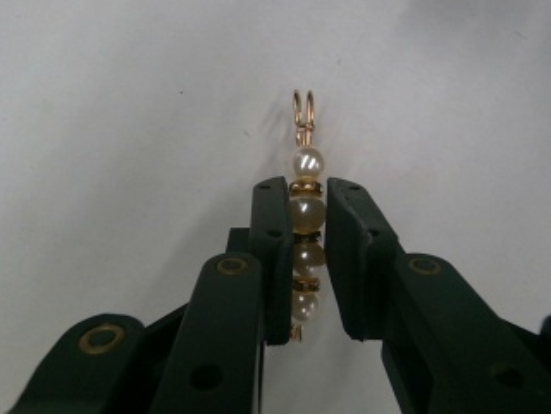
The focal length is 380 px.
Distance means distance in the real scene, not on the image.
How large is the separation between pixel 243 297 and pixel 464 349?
0.116 ft

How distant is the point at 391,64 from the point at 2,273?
143 mm

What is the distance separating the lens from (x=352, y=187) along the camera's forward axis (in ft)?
0.332

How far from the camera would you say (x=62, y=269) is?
11.2 centimetres

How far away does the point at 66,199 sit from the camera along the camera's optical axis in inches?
4.50

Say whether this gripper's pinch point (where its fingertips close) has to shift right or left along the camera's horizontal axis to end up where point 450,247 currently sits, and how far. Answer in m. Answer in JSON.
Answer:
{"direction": "right", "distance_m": 0.049}

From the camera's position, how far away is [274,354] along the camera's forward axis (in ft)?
0.384

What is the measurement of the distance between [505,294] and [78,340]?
5.23 inches

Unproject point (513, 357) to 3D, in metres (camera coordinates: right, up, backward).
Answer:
(0.034, -0.021, -0.052)

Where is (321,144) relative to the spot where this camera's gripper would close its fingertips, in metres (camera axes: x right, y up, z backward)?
(0.004, 0.023, -0.015)

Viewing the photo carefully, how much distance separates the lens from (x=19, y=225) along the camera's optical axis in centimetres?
11.2

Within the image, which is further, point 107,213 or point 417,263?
point 107,213

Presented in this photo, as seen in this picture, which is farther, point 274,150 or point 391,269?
point 274,150

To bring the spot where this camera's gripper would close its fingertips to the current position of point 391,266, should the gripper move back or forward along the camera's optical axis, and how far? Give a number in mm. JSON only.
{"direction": "back", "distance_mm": 36}

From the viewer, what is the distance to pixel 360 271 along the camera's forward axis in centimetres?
8.0

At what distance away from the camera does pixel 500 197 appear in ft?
0.437

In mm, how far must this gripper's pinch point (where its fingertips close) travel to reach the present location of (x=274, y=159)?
24

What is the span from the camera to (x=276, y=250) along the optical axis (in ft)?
0.263

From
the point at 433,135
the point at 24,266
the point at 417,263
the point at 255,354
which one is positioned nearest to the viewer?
the point at 255,354

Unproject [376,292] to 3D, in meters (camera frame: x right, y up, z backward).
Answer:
(0.022, -0.018, -0.080)

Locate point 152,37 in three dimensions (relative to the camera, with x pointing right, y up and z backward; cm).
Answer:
(-4.1, 5.6, -12.4)

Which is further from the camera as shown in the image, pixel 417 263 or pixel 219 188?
pixel 219 188

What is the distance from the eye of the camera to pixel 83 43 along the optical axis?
0.121 m

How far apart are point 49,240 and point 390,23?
13.6cm

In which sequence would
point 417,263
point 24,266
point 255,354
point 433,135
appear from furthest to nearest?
1. point 433,135
2. point 24,266
3. point 417,263
4. point 255,354
